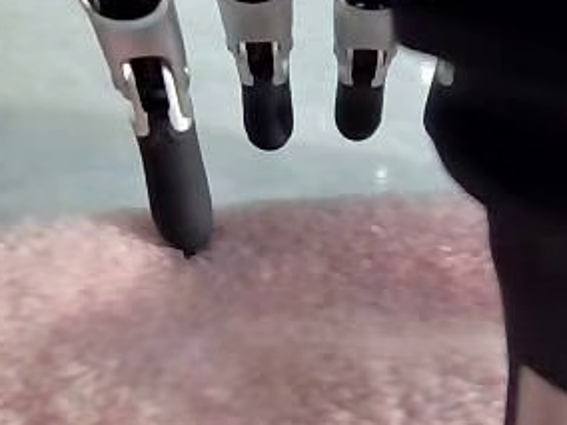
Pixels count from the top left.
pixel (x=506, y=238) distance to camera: 64 millimetres
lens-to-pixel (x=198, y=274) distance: 150 millimetres
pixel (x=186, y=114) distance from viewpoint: 136 millimetres
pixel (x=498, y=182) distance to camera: 61 millimetres
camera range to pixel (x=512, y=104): 59 millimetres
